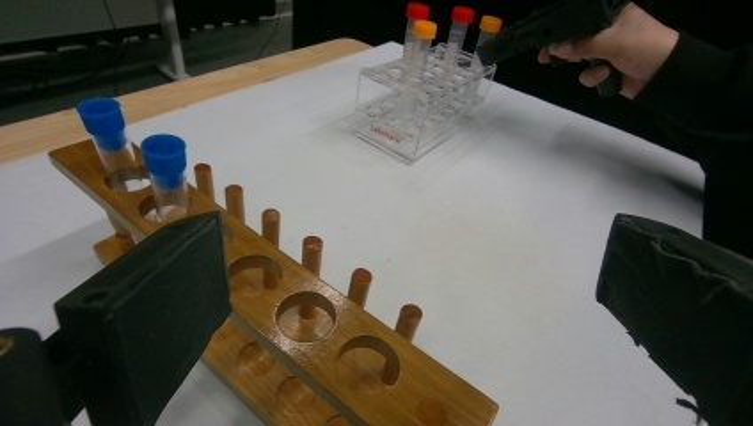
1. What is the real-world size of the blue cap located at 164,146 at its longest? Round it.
2 cm.
